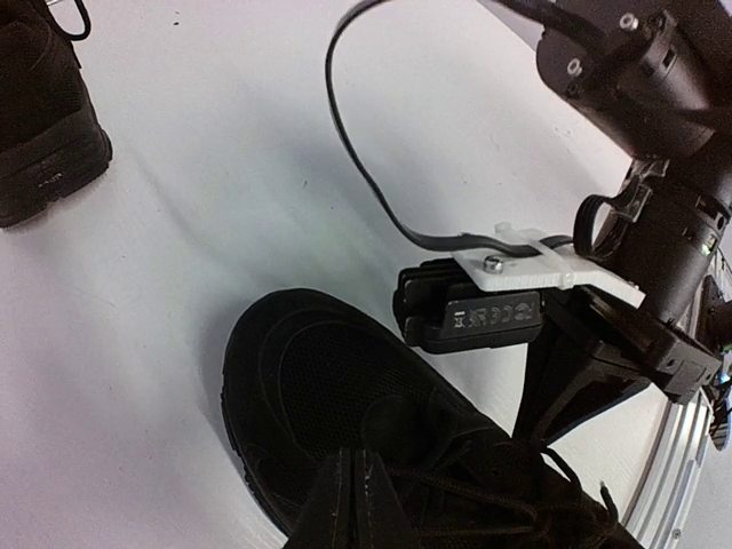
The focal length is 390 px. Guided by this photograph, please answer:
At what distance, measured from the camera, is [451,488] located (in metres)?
0.127

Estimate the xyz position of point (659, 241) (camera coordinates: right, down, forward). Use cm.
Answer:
(12.1, -1.0, 12.3)

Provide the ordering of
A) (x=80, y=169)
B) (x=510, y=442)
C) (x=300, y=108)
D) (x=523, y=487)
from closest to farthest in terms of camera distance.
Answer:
(x=523, y=487) → (x=510, y=442) → (x=80, y=169) → (x=300, y=108)

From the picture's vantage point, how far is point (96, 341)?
0.558 feet

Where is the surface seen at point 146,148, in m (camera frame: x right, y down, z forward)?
(-0.137, -0.078, 0.223)

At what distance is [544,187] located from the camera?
34.8 centimetres

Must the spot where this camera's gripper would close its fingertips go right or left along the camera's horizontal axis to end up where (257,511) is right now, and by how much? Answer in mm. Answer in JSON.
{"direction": "left", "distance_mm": 50}

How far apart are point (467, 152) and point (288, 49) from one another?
18.3 cm

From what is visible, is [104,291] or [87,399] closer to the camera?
[87,399]

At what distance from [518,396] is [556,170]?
0.250 m

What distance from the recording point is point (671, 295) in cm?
12.1

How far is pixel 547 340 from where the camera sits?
0.529ft

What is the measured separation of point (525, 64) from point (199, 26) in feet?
1.384

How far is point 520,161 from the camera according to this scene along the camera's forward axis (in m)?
0.349

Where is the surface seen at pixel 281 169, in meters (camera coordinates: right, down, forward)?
(-0.049, -0.065, 0.250)

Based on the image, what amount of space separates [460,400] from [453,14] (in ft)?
1.676

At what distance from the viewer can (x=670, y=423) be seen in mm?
282

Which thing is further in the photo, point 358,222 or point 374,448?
point 358,222

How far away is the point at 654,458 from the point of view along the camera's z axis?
262 mm

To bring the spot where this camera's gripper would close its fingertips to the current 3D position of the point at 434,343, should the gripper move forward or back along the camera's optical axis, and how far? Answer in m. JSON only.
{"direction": "forward", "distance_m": 0.031}

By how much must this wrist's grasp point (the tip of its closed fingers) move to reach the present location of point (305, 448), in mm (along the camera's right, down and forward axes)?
(-19, 16, 41)

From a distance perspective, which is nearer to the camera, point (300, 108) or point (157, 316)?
point (157, 316)

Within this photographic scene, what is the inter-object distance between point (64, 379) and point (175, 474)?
0.075 meters

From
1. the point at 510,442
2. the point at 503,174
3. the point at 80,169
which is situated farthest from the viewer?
the point at 503,174

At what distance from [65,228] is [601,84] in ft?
0.873

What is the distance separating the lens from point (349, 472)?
0.080 m

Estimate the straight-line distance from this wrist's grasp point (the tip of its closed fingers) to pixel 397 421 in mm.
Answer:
48
